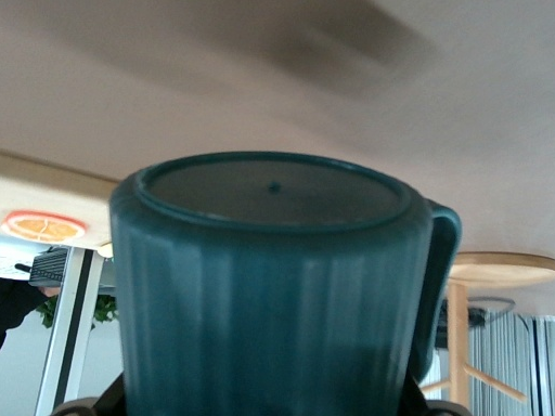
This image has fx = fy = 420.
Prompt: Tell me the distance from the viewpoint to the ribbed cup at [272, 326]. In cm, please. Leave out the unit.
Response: 7.7

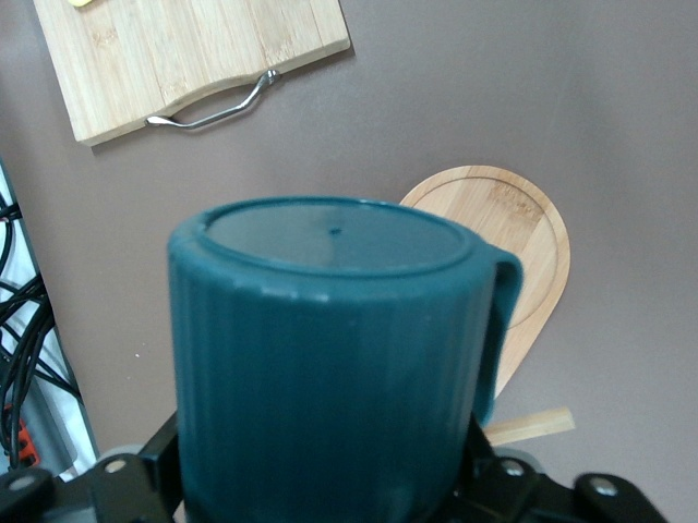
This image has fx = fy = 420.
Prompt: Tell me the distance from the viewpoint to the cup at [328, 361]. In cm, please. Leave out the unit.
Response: 8.0

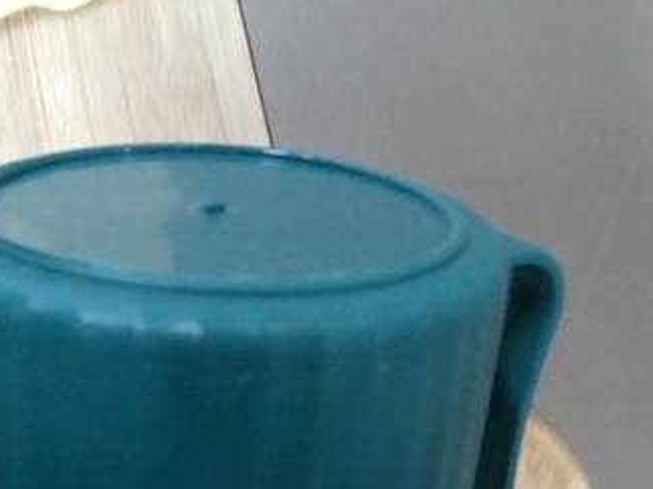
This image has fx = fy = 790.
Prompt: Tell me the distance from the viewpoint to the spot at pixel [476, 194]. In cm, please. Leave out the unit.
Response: 40.2

